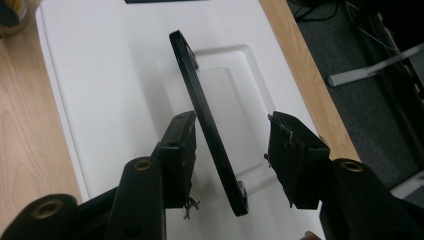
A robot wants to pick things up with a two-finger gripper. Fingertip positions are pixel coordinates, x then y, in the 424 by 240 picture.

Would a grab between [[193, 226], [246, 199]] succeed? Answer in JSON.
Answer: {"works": false, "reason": "off_balance"}

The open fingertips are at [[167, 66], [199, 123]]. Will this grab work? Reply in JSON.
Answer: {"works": false, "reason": "too_narrow"}

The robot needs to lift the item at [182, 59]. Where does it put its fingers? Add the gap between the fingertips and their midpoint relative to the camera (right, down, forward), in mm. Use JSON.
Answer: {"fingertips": [[169, 157], [219, 104]], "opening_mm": 50, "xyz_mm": [-10, 7, 142]}

